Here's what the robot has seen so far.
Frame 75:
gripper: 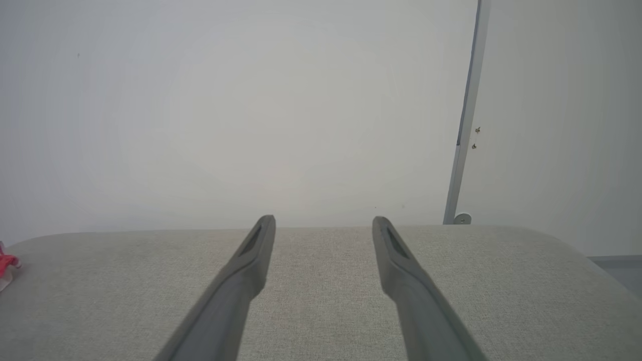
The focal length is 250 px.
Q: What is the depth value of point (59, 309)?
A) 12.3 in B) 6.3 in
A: A
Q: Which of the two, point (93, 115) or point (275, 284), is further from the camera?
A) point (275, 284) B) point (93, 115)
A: B
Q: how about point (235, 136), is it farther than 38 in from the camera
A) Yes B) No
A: B
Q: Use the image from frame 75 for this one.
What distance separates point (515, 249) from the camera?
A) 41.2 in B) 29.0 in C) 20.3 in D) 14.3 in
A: D
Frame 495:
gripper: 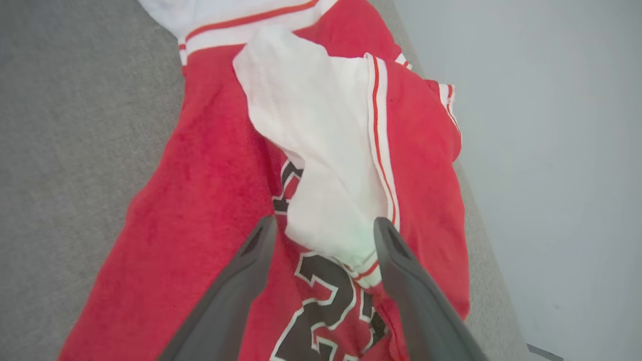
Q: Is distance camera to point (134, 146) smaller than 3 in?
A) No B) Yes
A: A
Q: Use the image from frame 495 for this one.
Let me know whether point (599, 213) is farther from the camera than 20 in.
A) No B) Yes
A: A
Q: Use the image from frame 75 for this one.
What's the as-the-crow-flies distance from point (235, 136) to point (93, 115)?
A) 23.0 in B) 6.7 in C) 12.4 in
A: C
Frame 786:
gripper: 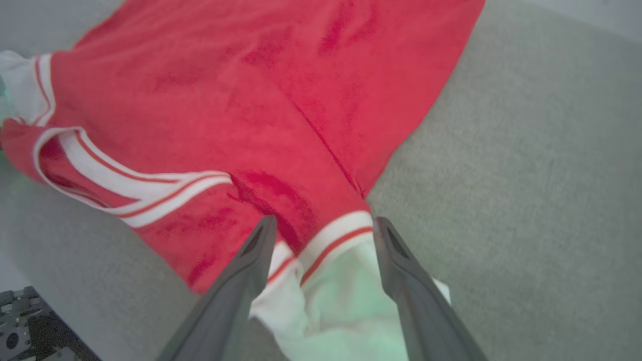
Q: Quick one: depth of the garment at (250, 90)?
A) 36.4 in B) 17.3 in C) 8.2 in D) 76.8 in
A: C
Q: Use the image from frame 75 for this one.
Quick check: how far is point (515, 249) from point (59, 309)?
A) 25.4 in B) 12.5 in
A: A
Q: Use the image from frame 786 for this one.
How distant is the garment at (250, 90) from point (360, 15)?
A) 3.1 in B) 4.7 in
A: B
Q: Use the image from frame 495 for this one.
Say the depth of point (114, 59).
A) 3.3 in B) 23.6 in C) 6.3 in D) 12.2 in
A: C
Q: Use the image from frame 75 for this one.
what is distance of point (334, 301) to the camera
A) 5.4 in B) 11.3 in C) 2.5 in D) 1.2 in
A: B
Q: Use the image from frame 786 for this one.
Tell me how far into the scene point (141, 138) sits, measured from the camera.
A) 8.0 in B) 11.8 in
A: A
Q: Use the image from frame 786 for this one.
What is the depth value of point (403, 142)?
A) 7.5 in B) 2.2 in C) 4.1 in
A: A
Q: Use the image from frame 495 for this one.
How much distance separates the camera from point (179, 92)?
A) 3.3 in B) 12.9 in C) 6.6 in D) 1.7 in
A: C
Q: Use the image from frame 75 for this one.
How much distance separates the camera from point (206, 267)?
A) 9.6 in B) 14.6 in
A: B
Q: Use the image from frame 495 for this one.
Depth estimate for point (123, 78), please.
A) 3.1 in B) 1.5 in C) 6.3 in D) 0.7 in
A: C
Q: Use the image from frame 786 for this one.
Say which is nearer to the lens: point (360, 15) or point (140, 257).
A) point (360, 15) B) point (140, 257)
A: B
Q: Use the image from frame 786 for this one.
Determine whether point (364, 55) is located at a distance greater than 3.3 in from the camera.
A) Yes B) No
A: A
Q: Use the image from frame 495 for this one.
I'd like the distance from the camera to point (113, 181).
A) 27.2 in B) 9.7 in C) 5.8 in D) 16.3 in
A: C
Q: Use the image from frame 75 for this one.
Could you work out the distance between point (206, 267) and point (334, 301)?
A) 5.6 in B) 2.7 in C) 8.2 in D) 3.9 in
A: C
